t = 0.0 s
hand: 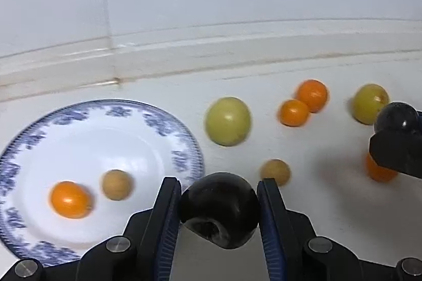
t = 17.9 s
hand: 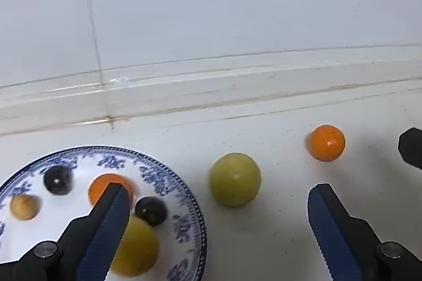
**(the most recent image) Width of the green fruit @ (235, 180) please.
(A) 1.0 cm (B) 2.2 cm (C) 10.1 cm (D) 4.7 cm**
(D) 4.7 cm

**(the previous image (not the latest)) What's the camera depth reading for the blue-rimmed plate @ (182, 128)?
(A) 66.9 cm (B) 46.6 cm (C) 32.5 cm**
(C) 32.5 cm

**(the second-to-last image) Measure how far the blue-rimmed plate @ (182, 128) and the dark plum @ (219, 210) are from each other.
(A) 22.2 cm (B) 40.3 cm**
(A) 22.2 cm

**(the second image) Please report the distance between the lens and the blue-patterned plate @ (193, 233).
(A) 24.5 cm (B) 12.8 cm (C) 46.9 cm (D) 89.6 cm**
(A) 24.5 cm

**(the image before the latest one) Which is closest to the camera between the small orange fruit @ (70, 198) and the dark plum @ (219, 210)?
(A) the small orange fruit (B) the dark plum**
(B) the dark plum

